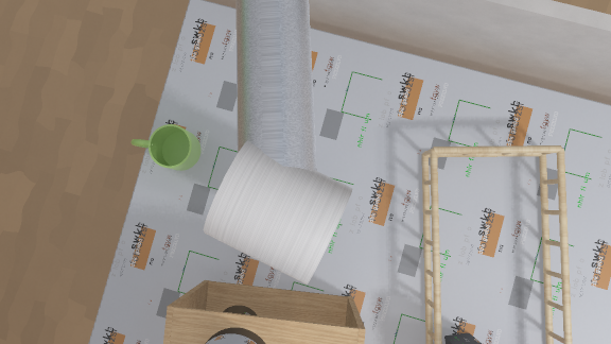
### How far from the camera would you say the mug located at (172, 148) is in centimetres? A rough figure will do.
110 cm

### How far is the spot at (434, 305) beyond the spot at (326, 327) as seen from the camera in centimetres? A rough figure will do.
19 cm

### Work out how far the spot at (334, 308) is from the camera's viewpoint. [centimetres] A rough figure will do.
108 cm

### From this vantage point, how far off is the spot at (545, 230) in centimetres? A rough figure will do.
108 cm

